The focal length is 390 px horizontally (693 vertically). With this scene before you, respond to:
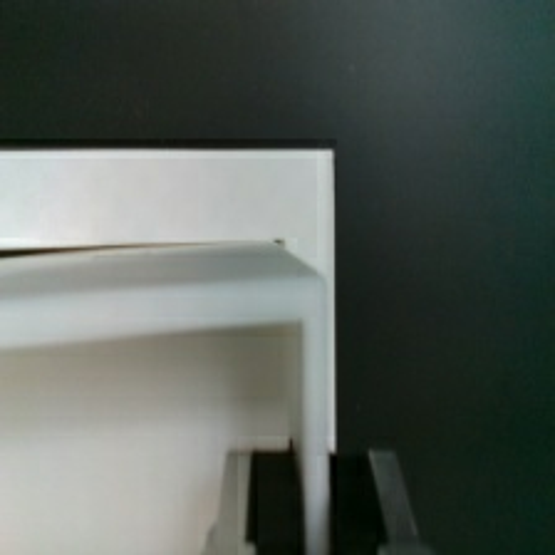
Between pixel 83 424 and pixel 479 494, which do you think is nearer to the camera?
pixel 83 424

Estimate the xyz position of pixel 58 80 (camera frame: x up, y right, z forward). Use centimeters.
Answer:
(4.8, -9.8, 17.2)

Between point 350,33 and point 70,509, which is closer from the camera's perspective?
point 70,509

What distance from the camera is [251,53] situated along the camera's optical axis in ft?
0.596

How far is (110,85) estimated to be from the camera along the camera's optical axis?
0.175m

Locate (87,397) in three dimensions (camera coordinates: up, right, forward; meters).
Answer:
(-0.017, -0.047, 0.095)

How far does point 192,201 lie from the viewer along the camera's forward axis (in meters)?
0.151

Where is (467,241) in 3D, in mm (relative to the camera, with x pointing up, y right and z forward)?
(9, 93, 197)

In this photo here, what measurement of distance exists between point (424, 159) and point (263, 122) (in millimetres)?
80

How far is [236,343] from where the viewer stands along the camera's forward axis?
97 millimetres

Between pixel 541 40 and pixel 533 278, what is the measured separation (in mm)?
68

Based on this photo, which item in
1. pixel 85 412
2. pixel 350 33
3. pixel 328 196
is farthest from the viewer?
pixel 350 33

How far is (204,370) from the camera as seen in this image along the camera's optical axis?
9.7 cm

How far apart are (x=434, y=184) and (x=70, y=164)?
16.2 cm

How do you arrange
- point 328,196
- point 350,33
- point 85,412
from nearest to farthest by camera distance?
point 85,412 < point 328,196 < point 350,33

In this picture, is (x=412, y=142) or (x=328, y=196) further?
(x=412, y=142)

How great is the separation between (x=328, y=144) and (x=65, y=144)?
119 millimetres

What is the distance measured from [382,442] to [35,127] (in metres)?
0.180

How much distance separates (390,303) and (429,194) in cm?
3.6

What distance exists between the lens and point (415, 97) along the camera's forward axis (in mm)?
192

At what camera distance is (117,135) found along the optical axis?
176 mm

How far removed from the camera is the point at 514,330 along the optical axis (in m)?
0.202

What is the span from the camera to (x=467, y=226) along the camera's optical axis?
0.197m
